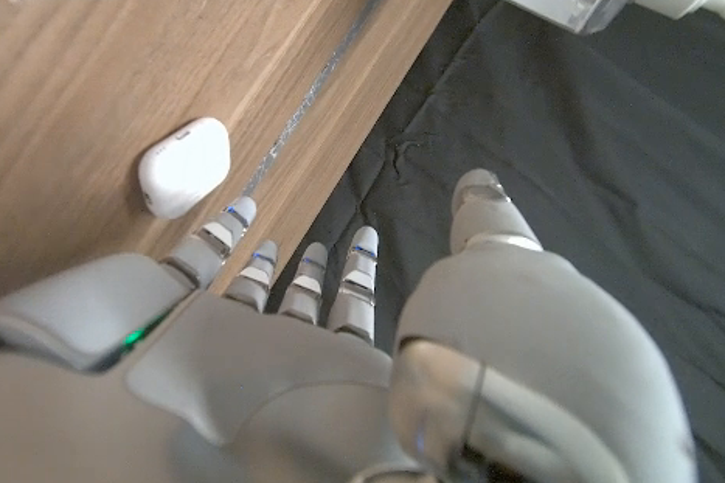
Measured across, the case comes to 4.0 cm.
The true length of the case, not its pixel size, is 6.0 cm.
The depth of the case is 19.7 cm.
